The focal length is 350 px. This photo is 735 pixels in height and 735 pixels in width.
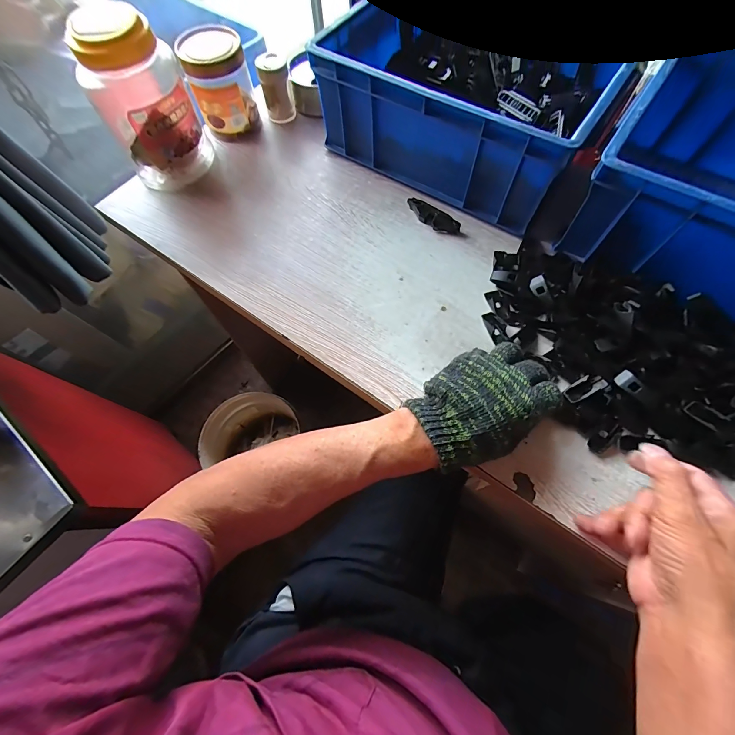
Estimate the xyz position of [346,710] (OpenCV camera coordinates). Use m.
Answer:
(-0.016, 0.256, 0.254)

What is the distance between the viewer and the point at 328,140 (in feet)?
1.719

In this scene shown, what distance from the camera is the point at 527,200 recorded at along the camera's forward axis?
0.415 meters

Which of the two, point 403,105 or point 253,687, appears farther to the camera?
point 403,105

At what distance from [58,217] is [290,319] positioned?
45.2 centimetres

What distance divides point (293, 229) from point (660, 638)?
21.01 inches

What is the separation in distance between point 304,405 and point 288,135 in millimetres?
793

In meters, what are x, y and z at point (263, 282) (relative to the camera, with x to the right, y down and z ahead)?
(-0.134, -0.109, 0.444)

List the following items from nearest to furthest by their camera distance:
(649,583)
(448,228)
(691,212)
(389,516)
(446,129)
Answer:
(649,583)
(691,212)
(446,129)
(448,228)
(389,516)

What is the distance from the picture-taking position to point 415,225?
46.8 cm

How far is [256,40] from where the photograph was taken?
36.51 inches

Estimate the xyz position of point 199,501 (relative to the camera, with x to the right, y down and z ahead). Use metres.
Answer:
(-0.137, 0.109, 0.279)

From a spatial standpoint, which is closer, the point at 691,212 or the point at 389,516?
the point at 691,212

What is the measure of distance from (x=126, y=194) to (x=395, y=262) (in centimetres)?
41.1

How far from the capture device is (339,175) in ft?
1.690

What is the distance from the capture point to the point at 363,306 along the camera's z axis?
422 mm

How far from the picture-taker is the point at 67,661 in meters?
0.179

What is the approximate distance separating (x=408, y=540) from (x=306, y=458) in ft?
0.873

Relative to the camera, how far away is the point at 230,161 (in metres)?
0.539

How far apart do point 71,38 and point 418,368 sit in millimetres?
523

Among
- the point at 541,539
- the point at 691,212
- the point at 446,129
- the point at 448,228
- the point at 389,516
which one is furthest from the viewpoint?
the point at 541,539

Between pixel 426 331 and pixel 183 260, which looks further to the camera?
pixel 183 260

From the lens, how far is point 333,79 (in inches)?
16.80
